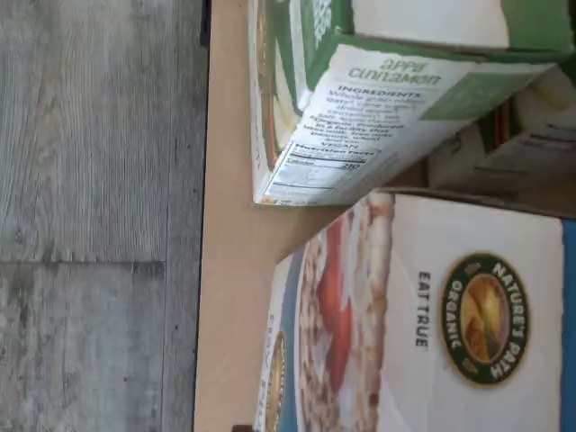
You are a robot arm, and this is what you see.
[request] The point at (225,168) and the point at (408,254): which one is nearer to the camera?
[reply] The point at (408,254).
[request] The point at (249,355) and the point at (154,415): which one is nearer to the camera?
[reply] The point at (249,355).
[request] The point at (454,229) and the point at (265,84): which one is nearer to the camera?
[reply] The point at (454,229).
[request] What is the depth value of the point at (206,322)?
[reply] 31.4 cm.
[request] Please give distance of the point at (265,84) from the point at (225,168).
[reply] 9.4 cm.
